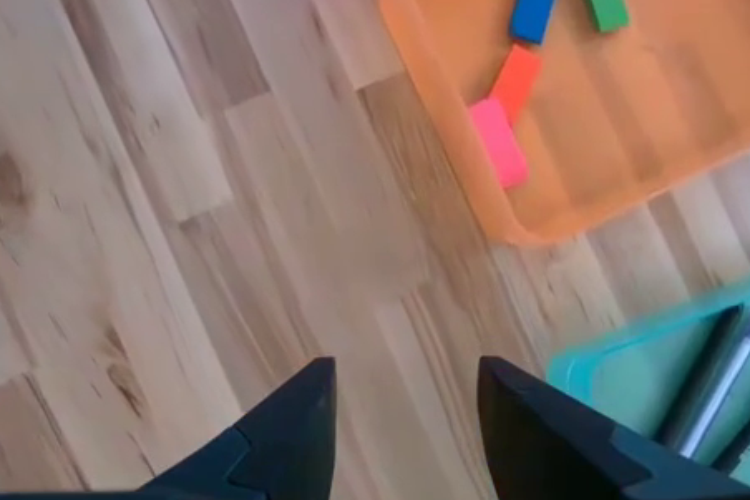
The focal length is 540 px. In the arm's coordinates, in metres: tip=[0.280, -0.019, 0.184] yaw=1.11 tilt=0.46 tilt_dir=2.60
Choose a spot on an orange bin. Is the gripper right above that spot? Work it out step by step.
Orange bin: pixel (664, 93)
Going straight down, the gripper lands at: (367, 352)
Gap right in the picture ≈ 0.182 m
Gap up in the picture ≈ 0.159 m
Picture right, in the arm's axes = (cos(yaw), sin(yaw)) = (cos(1.11), sin(1.11)) = (0.445, 0.896)
Picture up, in the arm's axes = (-sin(yaw), cos(yaw)) = (-0.896, 0.445)
Move = gap right × picture right + gap up × picture up = 0.182 × (0.445, 0.896) + 0.159 × (-0.896, 0.445) = (-0.061, 0.234) m
New position = tip + move = (0.280, -0.019) + (-0.061, 0.234) = (0.219, 0.215) m
Length of the move = √((-0.061)² + 0.234²) = 0.242 m
Lined up (within 0.02 m)? 0.242 ≥ 0.02, so no
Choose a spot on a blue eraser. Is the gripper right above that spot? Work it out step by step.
Blue eraser: pixel (536, 17)
Going straight down, the gripper lands at: (367, 352)
Gap right in the picture ≈ 0.098 m
Gap up in the picture ≈ 0.197 m
Picture right, in the arm's axes = (cos(yaw), sin(yaw)) = (cos(1.11), sin(1.11)) = (0.445, 0.896)
Picture up, in the arm's axes = (-sin(yaw), cos(yaw)) = (-0.896, 0.445)
Move = gap right × picture right + gap up × picture up = 0.098 × (0.445, 0.896) + 0.197 × (-0.896, 0.445) = (-0.133, 0.175) m
New position = tip + move = (0.280, -0.019) + (-0.133, 0.175) = (0.147, 0.156) m
Length of the move = √((-0.133)² + 0.175²) = 0.220 m
Lined up (within 0.02 m)? 0.220 ≥ 0.02, so no
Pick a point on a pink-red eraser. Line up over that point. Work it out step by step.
Pink-red eraser: pixel (488, 110)
Going straight down, the gripper lands at: (367, 352)
Gap right in the picture ≈ 0.067 m
Gap up in the picture ≈ 0.137 m
Picture right, in the arm's axes = (cos(yaw), sin(yaw)) = (cos(1.11), sin(1.11)) = (0.445, 0.896)
Picture up, in the arm's axes = (-sin(yaw), cos(yaw)) = (-0.896, 0.445)
Move = gap right × picture right + gap up × picture up = 0.067 × (0.445, 0.896) + 0.137 × (-0.896, 0.445) = (-0.093, 0.121) m
New position = tip + move = (0.280, -0.019) + (-0.093, 0.121) = (0.187, 0.102) m
Length of the move = √((-0.093)² + 0.121²) = 0.153 m
Already lined up (within 0.02 m)? 0.153 ≥ 0.02, so no
